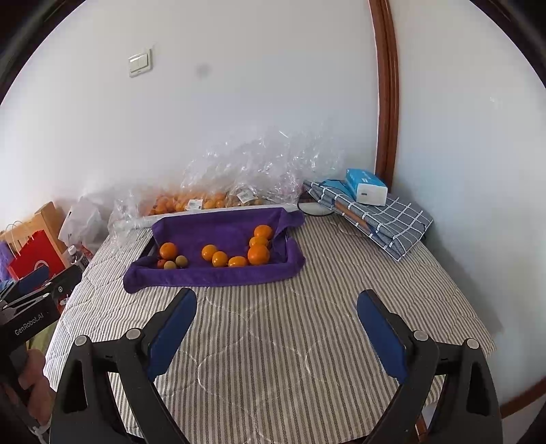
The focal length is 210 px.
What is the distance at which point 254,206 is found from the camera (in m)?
0.548

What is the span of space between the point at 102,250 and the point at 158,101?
0.487 meters

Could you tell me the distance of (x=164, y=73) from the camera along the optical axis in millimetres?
440

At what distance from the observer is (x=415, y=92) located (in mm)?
421

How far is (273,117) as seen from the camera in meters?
0.572

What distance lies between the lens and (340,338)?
271 millimetres

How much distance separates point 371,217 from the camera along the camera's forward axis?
42.2cm

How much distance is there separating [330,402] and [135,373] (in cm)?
24.9

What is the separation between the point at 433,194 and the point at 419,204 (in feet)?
0.243

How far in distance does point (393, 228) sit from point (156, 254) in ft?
1.772

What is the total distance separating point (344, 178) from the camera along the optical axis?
67.0 cm

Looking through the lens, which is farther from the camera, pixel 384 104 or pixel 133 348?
pixel 384 104

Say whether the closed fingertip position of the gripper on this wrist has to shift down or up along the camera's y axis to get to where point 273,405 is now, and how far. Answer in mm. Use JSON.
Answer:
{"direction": "down", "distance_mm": 178}

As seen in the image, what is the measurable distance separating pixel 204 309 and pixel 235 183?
38.4 centimetres

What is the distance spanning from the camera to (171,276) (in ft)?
1.162

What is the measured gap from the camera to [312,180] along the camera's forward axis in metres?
0.567

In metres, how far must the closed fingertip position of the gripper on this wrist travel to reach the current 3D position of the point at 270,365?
0.184

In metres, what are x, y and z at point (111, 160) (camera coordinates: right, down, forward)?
(-0.605, -0.262, 0.554)

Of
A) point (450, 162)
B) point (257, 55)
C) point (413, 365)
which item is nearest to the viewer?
point (413, 365)

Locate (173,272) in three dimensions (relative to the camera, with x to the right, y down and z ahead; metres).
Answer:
(-0.193, 0.074, 0.352)

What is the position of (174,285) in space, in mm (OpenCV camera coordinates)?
(-197, 101, 361)

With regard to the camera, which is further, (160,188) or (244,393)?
(160,188)

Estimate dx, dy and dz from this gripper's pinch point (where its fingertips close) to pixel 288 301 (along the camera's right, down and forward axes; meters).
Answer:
(0.018, 0.078, 0.206)

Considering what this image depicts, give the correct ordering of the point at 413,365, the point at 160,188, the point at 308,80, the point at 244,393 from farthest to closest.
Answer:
the point at 160,188 > the point at 308,80 > the point at 244,393 > the point at 413,365

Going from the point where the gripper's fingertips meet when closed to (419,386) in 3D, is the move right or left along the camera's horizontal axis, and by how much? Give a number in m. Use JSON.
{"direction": "right", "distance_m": 0.043}

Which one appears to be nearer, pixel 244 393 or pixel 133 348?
pixel 133 348

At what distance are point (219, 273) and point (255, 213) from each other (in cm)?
20.7
